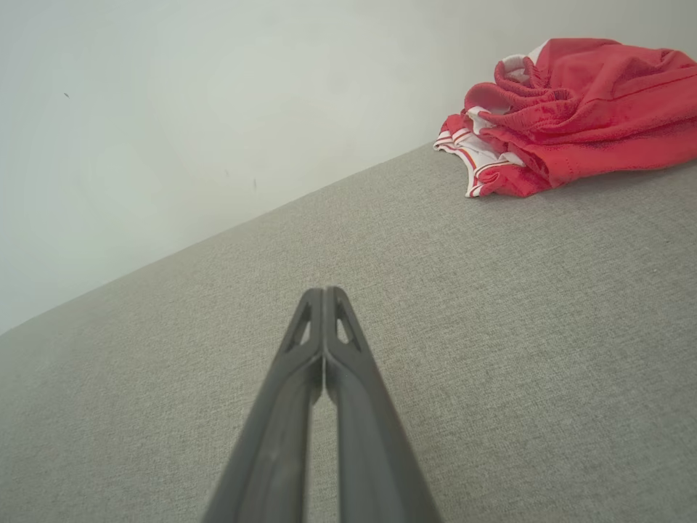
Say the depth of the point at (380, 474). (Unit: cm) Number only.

5.6

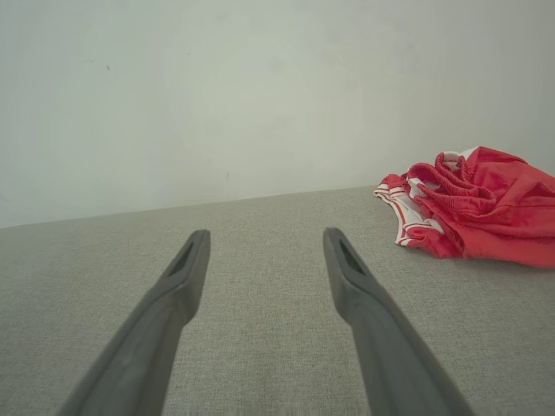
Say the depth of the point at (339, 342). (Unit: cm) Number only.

22.3

